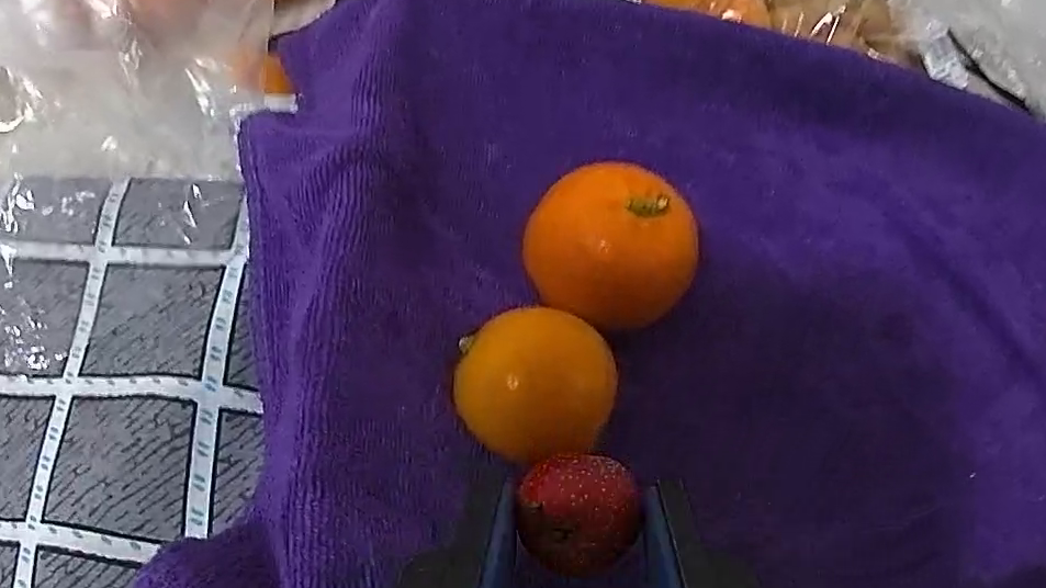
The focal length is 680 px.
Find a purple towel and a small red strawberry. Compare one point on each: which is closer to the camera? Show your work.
Purple towel: at (864, 270), depth ~ 20.9 cm
Small red strawberry: at (578, 515), depth ~ 11.4 cm
Depths: 11.4 < 20.9
Answer: small red strawberry
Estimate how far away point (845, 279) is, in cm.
20.5
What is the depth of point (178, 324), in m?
0.148
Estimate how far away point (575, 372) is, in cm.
13.6
